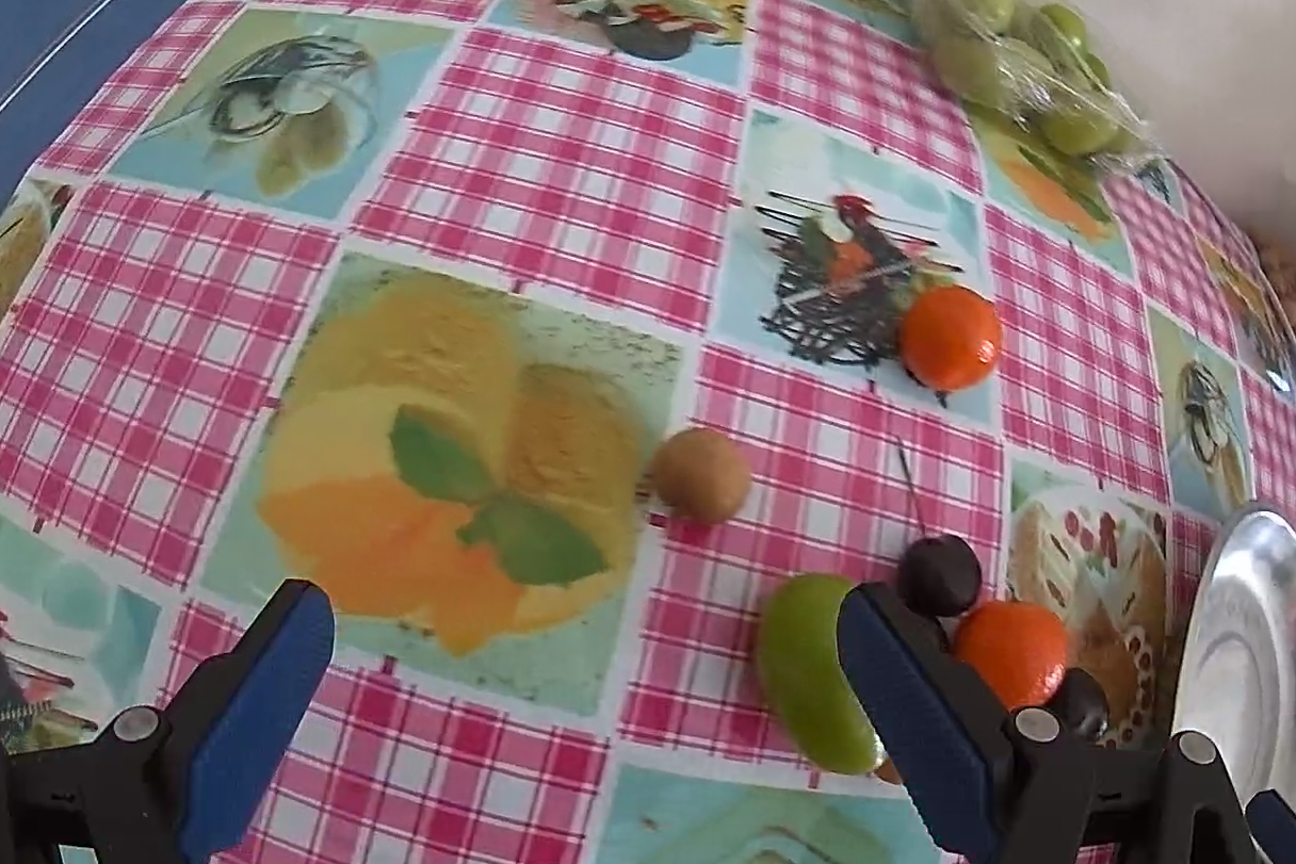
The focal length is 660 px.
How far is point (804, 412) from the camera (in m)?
0.20
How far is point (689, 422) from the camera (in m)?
0.20
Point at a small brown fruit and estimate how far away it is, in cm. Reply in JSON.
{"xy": [699, 471], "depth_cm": 16.8}
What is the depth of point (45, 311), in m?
0.18
